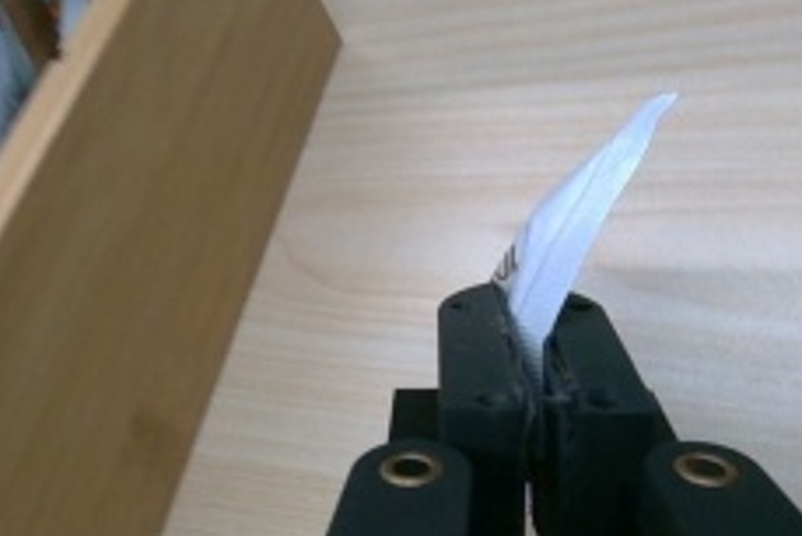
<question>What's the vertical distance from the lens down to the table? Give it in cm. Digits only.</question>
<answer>16.2</answer>
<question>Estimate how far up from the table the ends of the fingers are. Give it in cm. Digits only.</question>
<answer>6.3</answer>
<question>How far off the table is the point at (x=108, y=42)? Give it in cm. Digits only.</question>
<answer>7.4</answer>
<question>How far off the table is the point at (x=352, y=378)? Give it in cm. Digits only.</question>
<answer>0.0</answer>
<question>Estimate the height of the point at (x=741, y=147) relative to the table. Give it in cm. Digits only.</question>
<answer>0.0</answer>
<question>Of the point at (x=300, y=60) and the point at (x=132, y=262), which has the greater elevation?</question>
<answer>point at (x=132, y=262)</answer>
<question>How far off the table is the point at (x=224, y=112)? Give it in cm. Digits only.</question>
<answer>3.6</answer>
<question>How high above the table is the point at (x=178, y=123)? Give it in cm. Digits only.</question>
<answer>4.8</answer>
